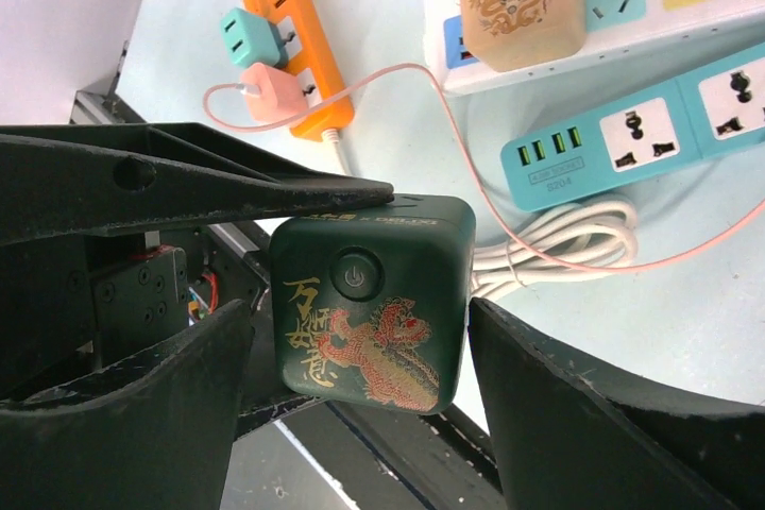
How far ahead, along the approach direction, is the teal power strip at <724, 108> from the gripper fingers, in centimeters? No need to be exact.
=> Approx. 13 centimeters
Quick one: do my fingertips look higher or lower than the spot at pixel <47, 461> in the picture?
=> Higher
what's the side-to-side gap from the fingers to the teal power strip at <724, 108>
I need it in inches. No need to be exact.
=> Right 8 inches
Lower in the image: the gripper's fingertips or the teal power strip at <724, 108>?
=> The gripper's fingertips
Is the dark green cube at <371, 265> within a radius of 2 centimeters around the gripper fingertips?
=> Nope
